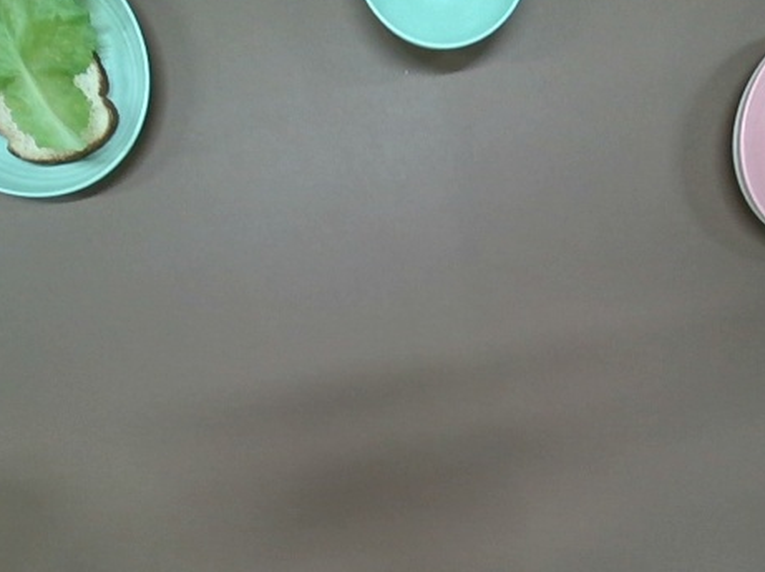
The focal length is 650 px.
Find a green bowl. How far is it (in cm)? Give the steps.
Pixel: (440, 12)
Opposite edges: (374, 12), (511, 12)
Size in the image = 511 - 374 = 137 px
Physical size: about 10.6 cm
Distance from the camera = focal length * physical size / size in the image = 650 * 10.6 / 137 = 50.3 cm
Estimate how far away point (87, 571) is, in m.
0.627
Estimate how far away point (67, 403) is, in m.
0.588
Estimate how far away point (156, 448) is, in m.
0.603
